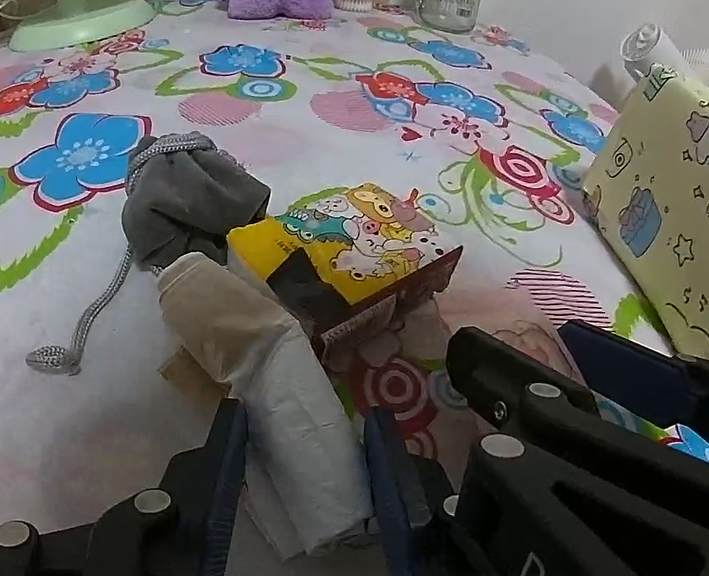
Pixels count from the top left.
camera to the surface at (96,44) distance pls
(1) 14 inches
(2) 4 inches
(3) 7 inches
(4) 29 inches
1

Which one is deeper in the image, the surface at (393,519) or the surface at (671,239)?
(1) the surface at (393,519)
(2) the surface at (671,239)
2

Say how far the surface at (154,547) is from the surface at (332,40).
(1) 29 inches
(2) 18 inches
2

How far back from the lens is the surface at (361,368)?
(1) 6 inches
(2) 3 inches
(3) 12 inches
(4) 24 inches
1

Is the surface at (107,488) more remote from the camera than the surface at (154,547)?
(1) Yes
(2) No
1

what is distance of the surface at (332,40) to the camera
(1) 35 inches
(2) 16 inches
2

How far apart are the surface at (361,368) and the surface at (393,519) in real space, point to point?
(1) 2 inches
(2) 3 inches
2

